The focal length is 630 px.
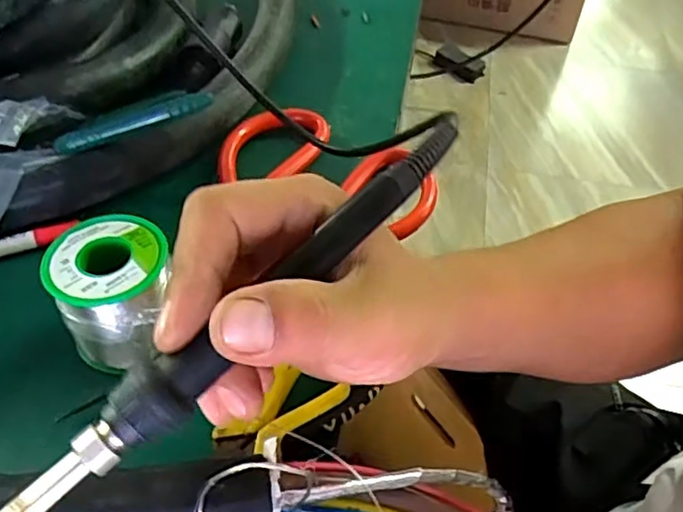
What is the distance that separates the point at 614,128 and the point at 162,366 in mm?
2015

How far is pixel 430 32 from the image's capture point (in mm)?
2042

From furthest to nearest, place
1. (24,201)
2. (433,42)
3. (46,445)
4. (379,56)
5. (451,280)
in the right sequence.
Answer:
(433,42), (379,56), (24,201), (46,445), (451,280)

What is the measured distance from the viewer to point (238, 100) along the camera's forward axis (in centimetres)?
41.3

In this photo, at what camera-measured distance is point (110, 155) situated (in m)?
0.36

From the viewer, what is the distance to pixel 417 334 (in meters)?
0.22

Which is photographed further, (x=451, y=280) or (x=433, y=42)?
(x=433, y=42)

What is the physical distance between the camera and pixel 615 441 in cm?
52.9

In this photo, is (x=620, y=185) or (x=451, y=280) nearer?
(x=451, y=280)

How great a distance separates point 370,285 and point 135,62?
1.016 ft

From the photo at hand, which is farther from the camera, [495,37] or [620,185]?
[495,37]

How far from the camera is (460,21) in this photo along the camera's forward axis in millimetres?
2111

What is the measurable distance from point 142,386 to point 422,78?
1.80 m

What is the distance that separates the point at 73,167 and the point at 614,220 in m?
0.30

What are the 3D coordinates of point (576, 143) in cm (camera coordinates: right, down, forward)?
(69.4, -33.4, 185.0)

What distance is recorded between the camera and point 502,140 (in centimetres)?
175.3

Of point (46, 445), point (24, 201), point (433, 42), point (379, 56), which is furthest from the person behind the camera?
point (433, 42)

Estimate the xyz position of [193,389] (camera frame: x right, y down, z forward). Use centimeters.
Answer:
(-4.4, 3.9, 18.5)

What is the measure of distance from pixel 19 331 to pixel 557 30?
2242 millimetres

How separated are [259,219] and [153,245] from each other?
0.11 meters

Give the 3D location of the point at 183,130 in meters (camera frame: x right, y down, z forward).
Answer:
(-0.099, -0.079, 0.392)

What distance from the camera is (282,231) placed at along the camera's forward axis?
0.21 metres

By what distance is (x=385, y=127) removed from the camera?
45.9 centimetres
